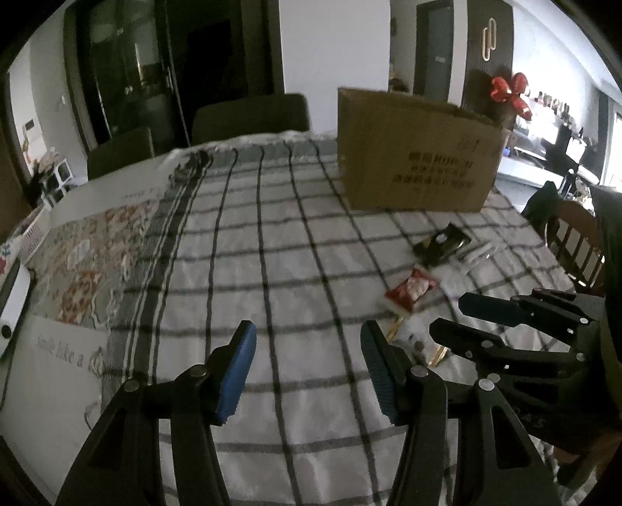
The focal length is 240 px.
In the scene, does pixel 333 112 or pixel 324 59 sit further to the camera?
pixel 333 112

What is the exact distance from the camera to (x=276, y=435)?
0.471 ft

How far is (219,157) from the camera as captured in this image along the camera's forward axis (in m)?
0.496

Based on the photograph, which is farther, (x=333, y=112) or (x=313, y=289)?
(x=333, y=112)

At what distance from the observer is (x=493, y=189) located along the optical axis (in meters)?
0.375

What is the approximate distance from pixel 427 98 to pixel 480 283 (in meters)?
0.315

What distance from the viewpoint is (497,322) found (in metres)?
0.131

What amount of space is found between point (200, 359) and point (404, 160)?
310 millimetres

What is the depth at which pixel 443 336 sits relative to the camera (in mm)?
129

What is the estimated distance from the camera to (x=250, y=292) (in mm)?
235

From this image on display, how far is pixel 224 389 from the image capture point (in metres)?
0.070

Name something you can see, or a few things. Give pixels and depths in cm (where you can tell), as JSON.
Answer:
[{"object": "snacks", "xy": [442, 245], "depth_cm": 25.8}, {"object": "checked tablecloth", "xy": [272, 253], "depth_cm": 27.1}, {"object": "floral mat", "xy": [93, 257]}, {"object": "wooden chair", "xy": [575, 241]}]

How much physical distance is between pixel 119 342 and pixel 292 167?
39.7 cm

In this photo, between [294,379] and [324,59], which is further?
[324,59]

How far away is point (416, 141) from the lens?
0.236m

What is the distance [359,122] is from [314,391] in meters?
0.266

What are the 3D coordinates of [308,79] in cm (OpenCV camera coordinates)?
(-0.1, -100.8, 102.2)

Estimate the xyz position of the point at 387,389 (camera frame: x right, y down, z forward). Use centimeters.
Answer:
(2.8, 4.4, 7.4)
